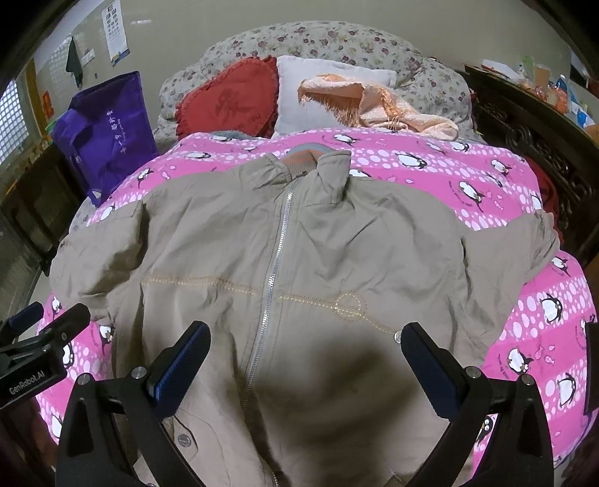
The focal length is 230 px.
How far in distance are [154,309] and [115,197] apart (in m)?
0.331

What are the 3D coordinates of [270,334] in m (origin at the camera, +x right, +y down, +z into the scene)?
(-0.033, 0.077, 0.218)

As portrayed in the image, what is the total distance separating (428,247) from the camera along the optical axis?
0.719 ft

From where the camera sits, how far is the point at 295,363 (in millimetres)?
201

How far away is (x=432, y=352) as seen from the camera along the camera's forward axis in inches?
3.00

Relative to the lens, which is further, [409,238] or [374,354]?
[409,238]

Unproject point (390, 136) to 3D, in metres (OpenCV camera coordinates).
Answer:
(0.173, -0.241, 0.393)

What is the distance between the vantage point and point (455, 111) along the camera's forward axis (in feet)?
2.043

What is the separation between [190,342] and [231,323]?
0.460ft

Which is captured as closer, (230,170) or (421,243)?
(421,243)

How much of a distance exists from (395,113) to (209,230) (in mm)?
557

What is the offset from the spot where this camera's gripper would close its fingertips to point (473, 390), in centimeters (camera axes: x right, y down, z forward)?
(5.6, 0.9, -7.8)

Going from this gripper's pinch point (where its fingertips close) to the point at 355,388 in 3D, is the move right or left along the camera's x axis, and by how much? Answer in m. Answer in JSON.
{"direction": "right", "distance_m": 0.046}

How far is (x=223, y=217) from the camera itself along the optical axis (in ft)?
0.848

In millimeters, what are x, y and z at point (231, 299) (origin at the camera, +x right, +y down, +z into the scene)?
(-76, 45, 233)

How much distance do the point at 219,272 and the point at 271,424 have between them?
165mm

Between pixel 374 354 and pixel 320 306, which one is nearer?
pixel 374 354

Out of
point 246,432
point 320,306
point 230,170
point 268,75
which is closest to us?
point 246,432

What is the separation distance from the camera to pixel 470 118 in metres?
0.644

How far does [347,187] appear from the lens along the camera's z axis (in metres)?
0.268

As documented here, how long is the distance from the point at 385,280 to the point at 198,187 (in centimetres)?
26.1

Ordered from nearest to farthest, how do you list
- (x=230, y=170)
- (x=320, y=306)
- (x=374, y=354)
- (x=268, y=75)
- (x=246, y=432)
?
(x=246, y=432)
(x=374, y=354)
(x=320, y=306)
(x=230, y=170)
(x=268, y=75)

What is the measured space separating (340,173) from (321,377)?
21.3 cm

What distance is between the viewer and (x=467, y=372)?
0.061 meters

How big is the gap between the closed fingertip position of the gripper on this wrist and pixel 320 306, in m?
0.103

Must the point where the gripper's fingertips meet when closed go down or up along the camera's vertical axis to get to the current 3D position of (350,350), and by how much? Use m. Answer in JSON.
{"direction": "down", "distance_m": 0.054}

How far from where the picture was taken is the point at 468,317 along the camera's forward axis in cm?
17.6
